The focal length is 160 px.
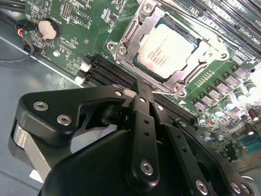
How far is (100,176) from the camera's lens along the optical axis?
6.1cm

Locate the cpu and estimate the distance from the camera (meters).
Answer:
[167,49], 0.152 meters

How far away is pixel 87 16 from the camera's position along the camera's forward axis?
159mm

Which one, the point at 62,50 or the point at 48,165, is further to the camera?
the point at 62,50

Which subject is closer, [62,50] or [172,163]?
[172,163]

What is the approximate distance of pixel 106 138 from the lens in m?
0.08

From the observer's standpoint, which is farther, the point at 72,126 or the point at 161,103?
the point at 161,103

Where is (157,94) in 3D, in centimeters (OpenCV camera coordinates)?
(3.3, -0.3, 19.3)

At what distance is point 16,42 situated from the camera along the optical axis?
193mm

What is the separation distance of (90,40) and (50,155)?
0.14m

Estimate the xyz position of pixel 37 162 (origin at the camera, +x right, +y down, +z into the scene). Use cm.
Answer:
(-4.0, 2.8, 6.9)

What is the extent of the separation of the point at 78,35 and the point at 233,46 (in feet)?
0.50

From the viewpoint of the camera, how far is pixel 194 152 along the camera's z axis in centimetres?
10.6

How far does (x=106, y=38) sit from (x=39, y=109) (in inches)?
4.64

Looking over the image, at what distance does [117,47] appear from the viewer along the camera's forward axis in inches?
6.55

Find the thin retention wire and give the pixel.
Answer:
[168,93]

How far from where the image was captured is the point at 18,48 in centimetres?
19.1

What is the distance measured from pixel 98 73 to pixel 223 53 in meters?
0.13

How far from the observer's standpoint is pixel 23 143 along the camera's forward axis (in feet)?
0.24
